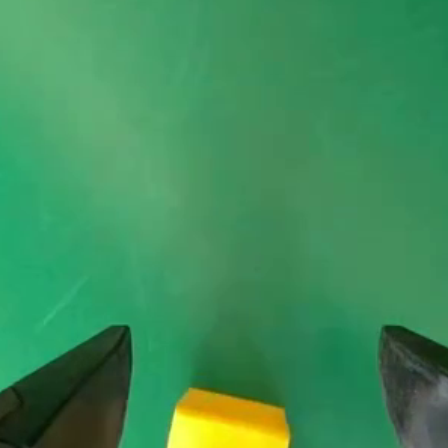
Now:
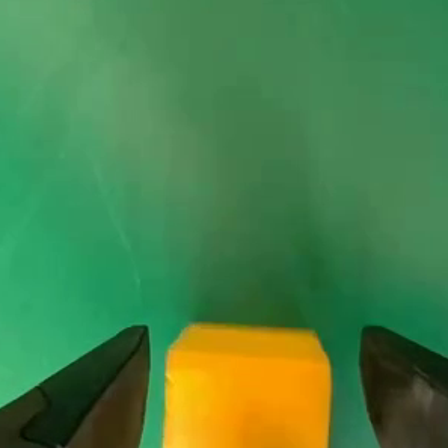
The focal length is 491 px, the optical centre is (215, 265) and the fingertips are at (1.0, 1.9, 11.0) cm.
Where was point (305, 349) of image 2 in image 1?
[274, 418]
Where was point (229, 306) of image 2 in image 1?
[223, 382]
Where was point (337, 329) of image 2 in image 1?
[302, 405]
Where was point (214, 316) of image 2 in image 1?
[211, 385]
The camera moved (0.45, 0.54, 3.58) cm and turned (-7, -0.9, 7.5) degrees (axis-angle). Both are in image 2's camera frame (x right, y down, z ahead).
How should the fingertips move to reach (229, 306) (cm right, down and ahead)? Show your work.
In image 1: (223, 382)
Lens distortion: small
With the camera's turn undone = (223, 382) rotated by (7, 0.9, -7.5) degrees = (241, 318)
Disparity in x = 241 − 229 = 12 px
Pixels from centre = 241 − 215 = 26 px
Depth = (focal length × move right − pixels from centre × move ahead) ÷ disparity = (491 × 0.45 − 26 × 3.58) ÷ 12 = (220.95 − 93.08) ÷ 12 = 127.87 ÷ 12 = 10.7 cm
Right of the camera = (x − centre x) × depth ÷ focal length = (229 − 215) × 10.7 ÷ 491 = 0.3 cm
Down from the camera = (y − centre y) × depth ÷ focal length = (306 − 265) × 10.7 ÷ 491 = 0.9 cm
Offset = (right, down, depth) − fingertips = (0.3, 0.9, 10.7) − (1.0, 1.9, 11.0) = (-0.7, -1.0, -0.3) cm
If I closed now, would that point be between the fingertips? maybe
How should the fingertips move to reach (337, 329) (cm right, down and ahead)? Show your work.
In image 1: (302, 405)
Lens distortion: small, but the shift is too small to rely on once the turn is undone
Depth ≈ 11.0 cm
Right of the camera = (x − centre x) × depth ÷ focal length = (337 − 215) × 11.0 ÷ 491 = 2.7 cm
Down from the camera = (y − centre y) × depth ÷ focal length = (329 − 265) × 11.0 ÷ 491 = 1.4 cm
Offset = (right, down, depth) − fingertips = (2.7, 1.4, 11.0) − (1.0, 1.9, 11.0) = (1.7, -0.5, 0.0) cm
If I closed now, would that point be between the fingertips? yes
